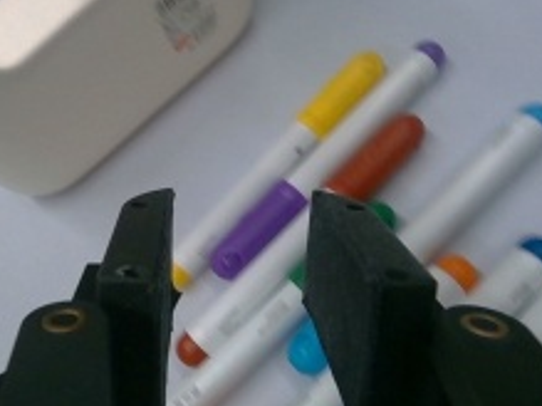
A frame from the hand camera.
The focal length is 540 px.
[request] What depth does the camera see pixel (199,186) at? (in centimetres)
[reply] 25.3
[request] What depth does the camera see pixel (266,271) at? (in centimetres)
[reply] 21.5
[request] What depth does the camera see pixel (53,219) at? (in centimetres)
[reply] 26.5
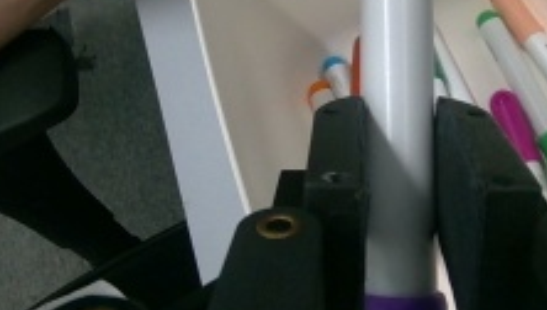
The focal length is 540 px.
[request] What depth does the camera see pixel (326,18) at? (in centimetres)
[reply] 32.1
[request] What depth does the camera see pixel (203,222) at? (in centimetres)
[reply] 34.5
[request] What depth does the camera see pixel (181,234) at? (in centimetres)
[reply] 51.9
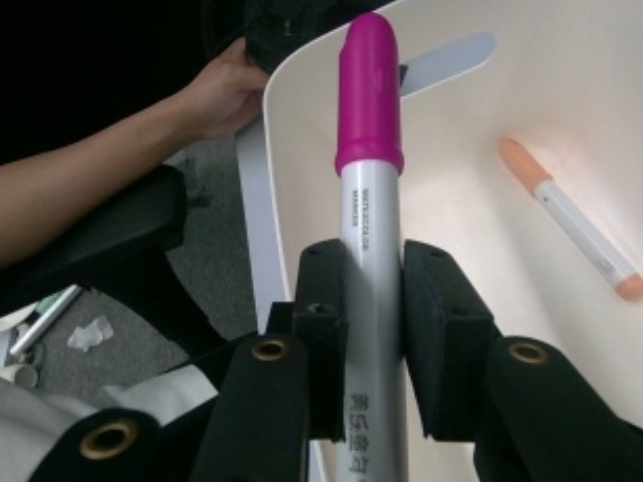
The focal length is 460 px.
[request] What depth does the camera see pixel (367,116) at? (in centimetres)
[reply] 12.3
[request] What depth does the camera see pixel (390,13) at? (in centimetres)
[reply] 24.2
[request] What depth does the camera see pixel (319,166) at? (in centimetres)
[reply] 28.7
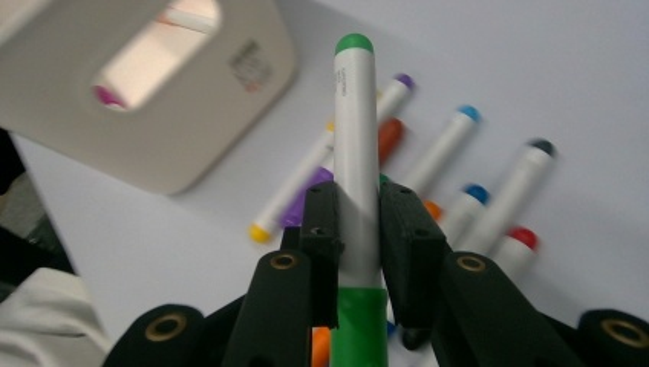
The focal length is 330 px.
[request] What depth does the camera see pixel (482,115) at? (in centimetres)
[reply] 21.5
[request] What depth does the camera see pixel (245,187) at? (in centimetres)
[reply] 25.1
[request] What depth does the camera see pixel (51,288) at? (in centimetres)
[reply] 37.6
